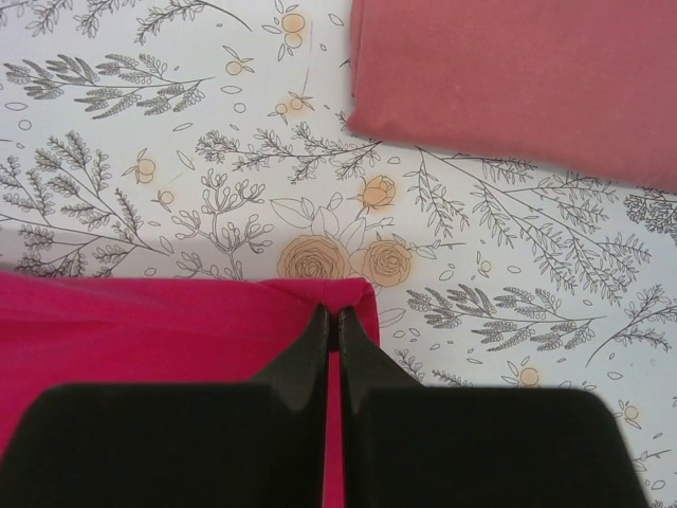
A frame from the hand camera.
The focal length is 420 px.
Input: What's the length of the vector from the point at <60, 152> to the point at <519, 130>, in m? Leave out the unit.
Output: 0.246
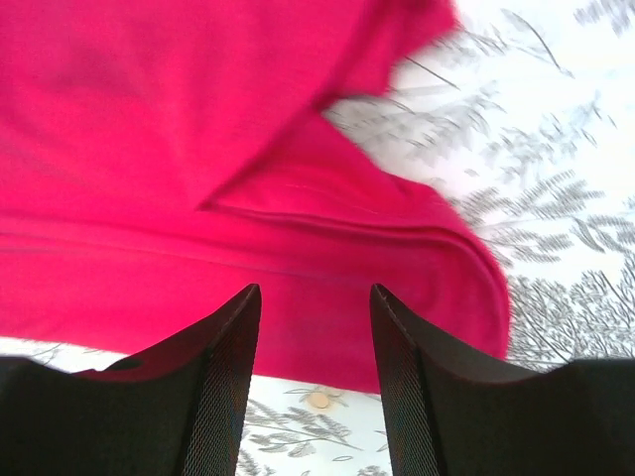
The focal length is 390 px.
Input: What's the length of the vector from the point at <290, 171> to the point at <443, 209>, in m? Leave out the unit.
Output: 0.065
